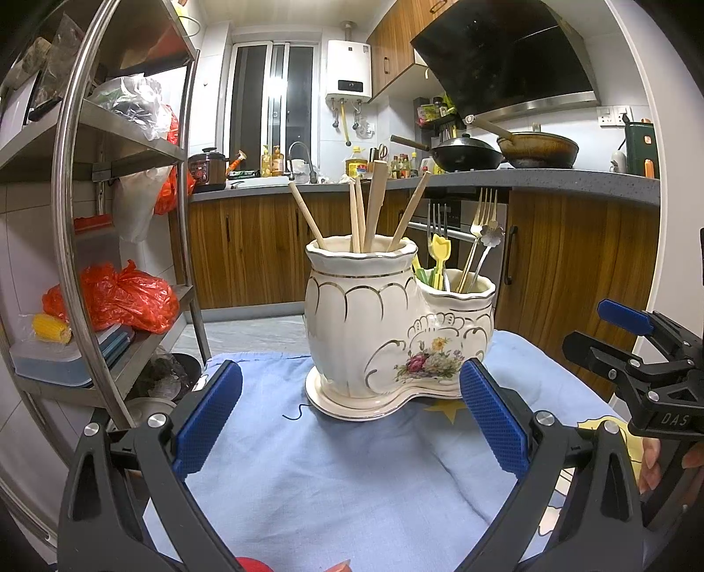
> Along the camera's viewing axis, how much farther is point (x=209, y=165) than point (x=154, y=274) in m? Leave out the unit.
0.263
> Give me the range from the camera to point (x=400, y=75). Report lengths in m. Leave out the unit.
1.271
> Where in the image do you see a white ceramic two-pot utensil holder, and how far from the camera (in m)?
(x=387, y=334), 0.182 meters
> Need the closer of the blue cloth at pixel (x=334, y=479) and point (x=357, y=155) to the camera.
blue cloth at pixel (x=334, y=479)
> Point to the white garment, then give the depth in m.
not in frame
